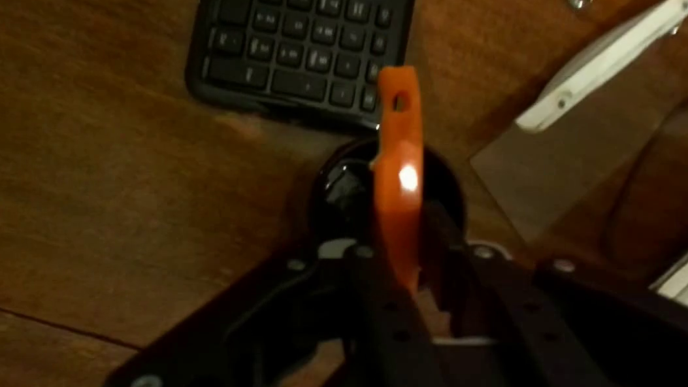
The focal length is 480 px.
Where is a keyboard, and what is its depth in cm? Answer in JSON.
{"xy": [301, 27], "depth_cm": 30.6}
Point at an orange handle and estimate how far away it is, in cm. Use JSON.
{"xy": [397, 166], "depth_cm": 15.1}
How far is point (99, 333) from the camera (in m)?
0.304
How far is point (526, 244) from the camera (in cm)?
35.1
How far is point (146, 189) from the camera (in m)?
0.309
